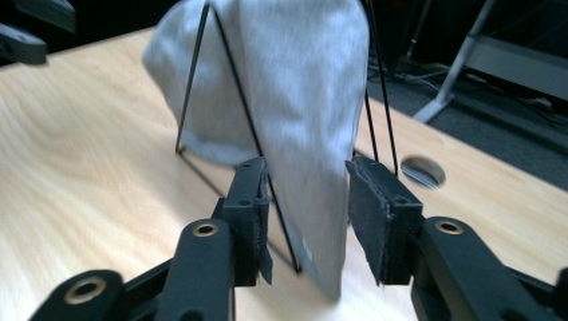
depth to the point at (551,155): 132.0 centimeters
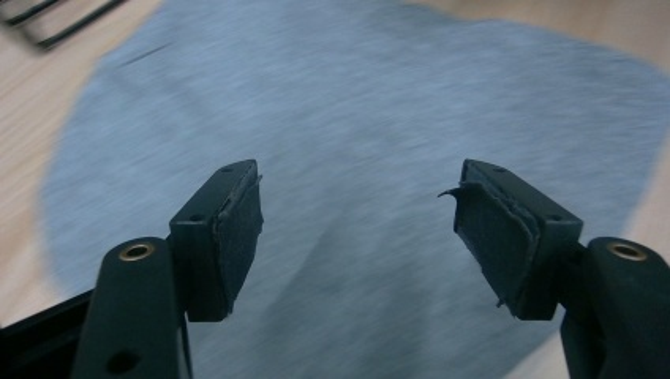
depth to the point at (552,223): 6.8 centimeters
